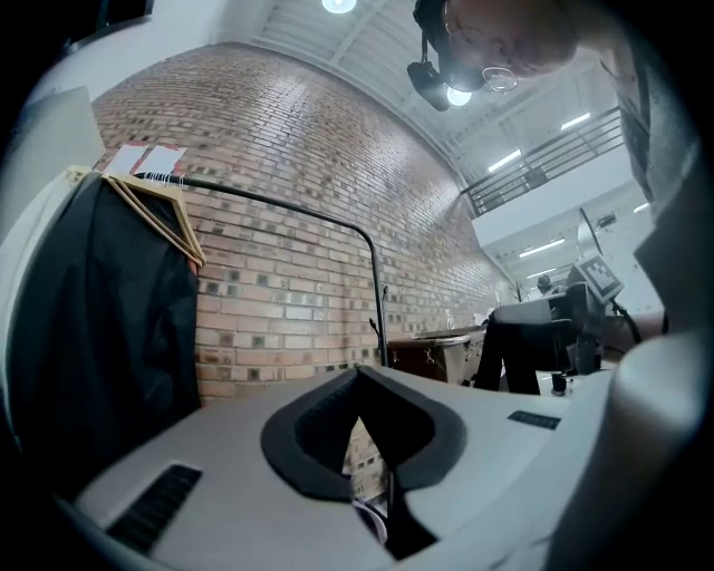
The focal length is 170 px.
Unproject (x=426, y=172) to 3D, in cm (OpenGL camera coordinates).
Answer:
(110.3, 180.7, -231.2)

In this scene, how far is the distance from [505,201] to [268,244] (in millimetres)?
4665

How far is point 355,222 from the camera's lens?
3.355ft

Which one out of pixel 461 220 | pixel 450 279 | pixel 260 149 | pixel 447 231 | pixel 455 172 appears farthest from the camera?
pixel 455 172

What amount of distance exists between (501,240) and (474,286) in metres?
1.770

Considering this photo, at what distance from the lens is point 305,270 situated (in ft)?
2.471

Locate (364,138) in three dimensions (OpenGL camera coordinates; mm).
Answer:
(66, 1564, -1477)

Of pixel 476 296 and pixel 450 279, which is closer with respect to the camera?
pixel 450 279

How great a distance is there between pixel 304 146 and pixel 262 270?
0.958 metres

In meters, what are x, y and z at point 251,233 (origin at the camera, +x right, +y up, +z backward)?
(-0.462, 0.220, -0.645)

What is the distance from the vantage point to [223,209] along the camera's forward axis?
1.929 feet

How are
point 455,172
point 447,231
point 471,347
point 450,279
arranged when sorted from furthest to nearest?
point 455,172 > point 447,231 > point 450,279 > point 471,347

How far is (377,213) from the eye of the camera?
3.889 ft

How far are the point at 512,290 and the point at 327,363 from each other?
23.445 feet

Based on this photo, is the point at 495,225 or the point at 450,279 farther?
the point at 495,225

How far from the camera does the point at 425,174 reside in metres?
2.220

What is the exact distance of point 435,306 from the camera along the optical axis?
4.318 feet

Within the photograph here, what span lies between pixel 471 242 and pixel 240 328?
3.299 metres

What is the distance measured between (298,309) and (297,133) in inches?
49.64

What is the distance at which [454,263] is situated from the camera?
181.3 cm

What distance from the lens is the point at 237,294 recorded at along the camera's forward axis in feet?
1.840

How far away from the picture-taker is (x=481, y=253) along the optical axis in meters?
2.880

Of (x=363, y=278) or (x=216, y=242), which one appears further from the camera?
(x=363, y=278)
